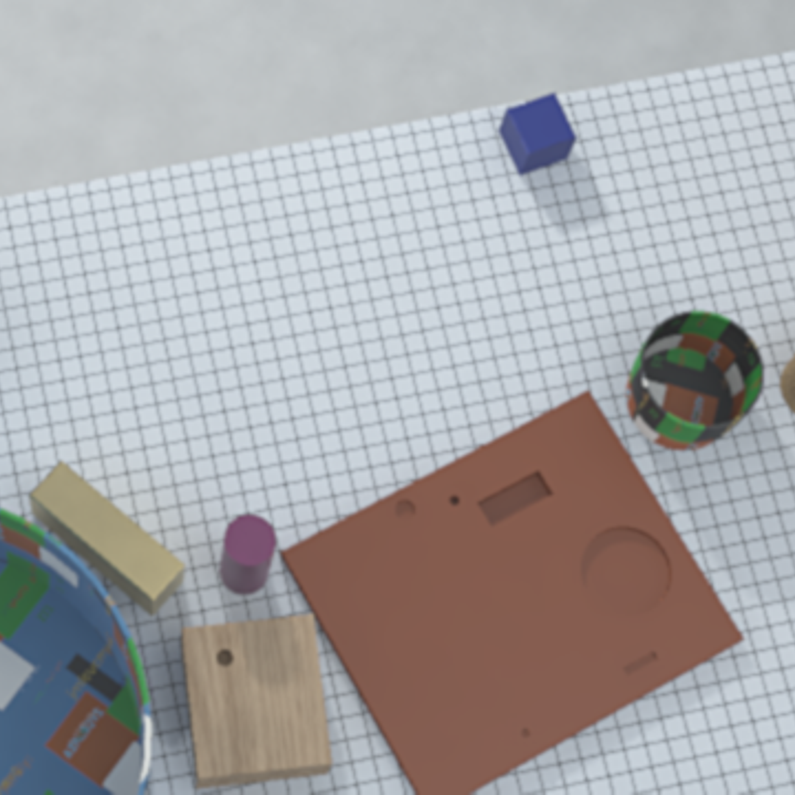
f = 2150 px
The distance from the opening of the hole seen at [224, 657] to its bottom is 1.1 cm.
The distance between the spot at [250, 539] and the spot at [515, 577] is 16.1 cm.
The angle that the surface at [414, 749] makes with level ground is 0 degrees.
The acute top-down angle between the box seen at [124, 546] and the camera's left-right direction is 39 degrees.
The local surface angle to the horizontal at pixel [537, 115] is 0 degrees.
